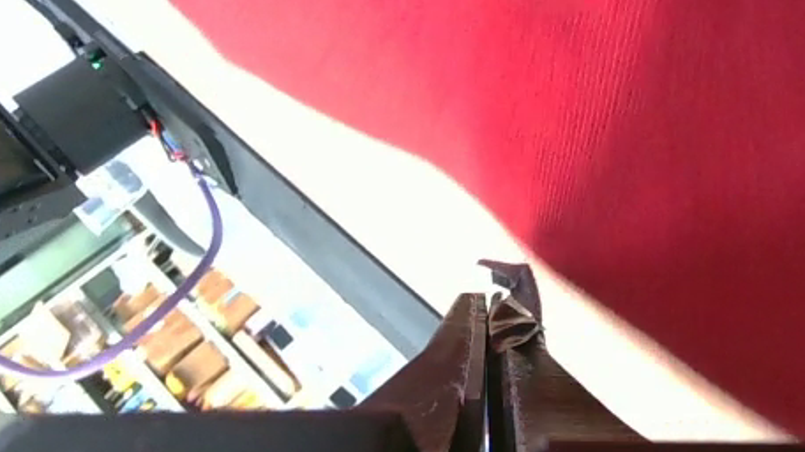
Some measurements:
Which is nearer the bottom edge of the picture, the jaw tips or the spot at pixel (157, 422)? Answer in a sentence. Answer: The spot at pixel (157, 422) is nearer the bottom of the picture than the jaw tips.
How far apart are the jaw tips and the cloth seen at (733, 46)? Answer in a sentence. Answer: The cloth sits 3.0in from the gripper's fingertips.
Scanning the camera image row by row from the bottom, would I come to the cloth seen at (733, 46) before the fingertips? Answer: No.
